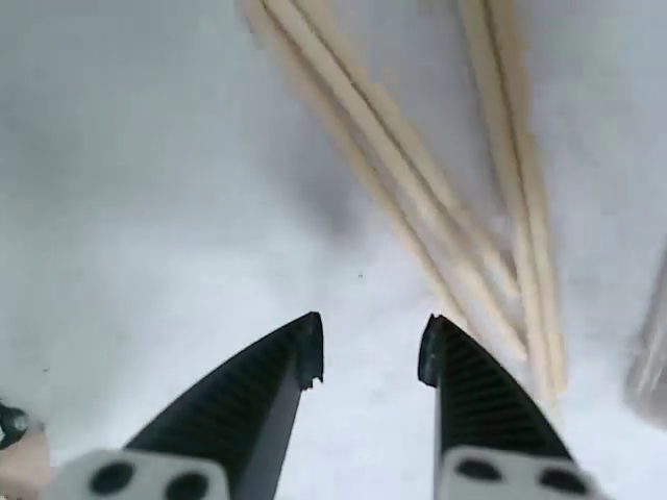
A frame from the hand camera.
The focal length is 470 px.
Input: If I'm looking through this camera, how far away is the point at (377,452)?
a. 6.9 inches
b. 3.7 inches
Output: a
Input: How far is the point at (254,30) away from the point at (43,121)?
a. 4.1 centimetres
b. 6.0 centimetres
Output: b
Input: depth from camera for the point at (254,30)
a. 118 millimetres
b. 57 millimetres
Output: a
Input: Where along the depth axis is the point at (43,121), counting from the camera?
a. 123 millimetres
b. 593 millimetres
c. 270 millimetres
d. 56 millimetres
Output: a
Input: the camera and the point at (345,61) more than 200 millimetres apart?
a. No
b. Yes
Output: a
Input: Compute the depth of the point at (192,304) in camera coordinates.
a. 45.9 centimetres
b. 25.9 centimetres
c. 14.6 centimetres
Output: c
